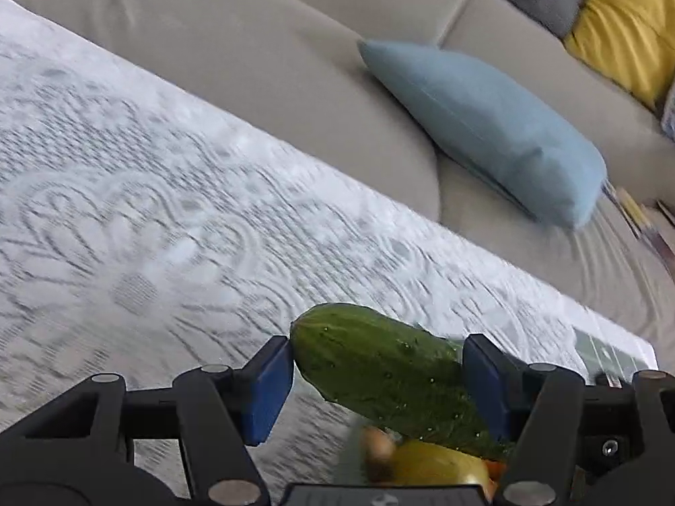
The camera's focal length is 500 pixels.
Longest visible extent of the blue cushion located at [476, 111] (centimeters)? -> 43.7 cm
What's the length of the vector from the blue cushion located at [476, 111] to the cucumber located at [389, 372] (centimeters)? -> 65.2 cm
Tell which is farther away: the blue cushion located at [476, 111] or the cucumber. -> the blue cushion
